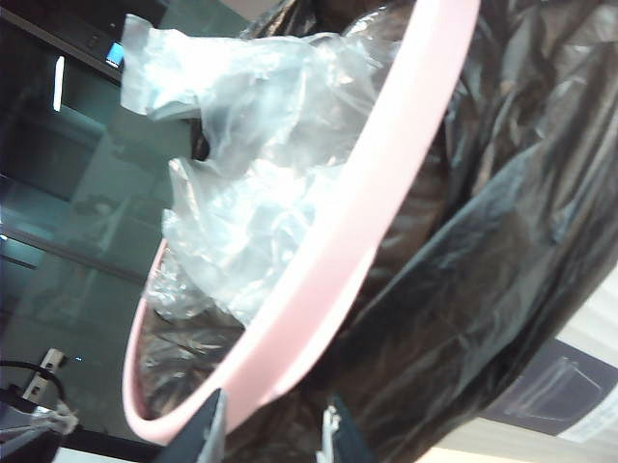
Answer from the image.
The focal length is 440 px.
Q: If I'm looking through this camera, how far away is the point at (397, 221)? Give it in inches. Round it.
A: 4 in
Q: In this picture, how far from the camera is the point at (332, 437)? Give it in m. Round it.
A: 0.08 m
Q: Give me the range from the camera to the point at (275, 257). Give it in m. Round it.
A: 0.17 m
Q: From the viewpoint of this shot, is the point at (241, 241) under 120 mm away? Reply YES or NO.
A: NO
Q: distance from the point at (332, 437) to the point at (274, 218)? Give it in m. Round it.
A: 0.10 m
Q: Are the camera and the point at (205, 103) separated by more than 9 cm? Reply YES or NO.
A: YES
